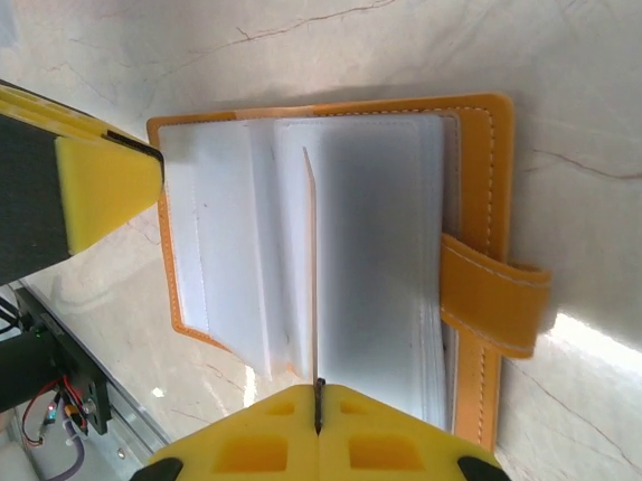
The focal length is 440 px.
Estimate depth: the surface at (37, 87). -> 29.8 centimetres
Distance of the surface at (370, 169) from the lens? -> 11.9 centimetres
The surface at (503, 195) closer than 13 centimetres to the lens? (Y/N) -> Y
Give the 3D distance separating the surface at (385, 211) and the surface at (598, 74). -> 5.5 centimetres
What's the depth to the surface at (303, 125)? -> 13.2 centimetres
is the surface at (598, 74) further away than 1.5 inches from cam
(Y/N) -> Y
